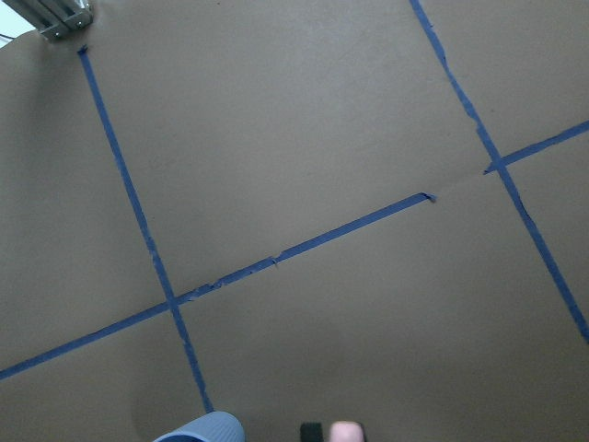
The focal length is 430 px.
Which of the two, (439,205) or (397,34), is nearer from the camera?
(439,205)

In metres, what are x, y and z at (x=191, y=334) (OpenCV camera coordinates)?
(-0.117, 0.129, 0.478)

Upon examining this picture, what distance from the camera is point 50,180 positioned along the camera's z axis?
52.6cm

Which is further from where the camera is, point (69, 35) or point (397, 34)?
point (69, 35)

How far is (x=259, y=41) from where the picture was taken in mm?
517

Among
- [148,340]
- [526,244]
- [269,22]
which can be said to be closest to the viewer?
[526,244]

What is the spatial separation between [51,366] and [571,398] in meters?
0.561

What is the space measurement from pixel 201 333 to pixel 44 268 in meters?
0.210

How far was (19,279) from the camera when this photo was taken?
0.513 m

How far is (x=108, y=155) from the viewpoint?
52.1 cm

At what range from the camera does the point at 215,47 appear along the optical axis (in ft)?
1.717

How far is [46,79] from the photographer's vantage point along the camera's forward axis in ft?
1.794

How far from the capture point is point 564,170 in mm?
452

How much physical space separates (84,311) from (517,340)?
1.570 feet

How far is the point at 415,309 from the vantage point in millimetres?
452

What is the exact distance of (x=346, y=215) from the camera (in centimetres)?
47.5

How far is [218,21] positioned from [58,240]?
0.332 m

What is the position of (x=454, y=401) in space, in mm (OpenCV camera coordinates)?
(162, 186, 434)

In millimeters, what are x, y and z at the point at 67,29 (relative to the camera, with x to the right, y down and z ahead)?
(-292, -243, 544)

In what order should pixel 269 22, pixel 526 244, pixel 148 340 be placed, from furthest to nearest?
pixel 269 22
pixel 148 340
pixel 526 244

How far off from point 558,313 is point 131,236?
474 mm

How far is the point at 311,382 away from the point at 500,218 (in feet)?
0.874

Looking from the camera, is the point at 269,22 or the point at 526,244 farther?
the point at 269,22
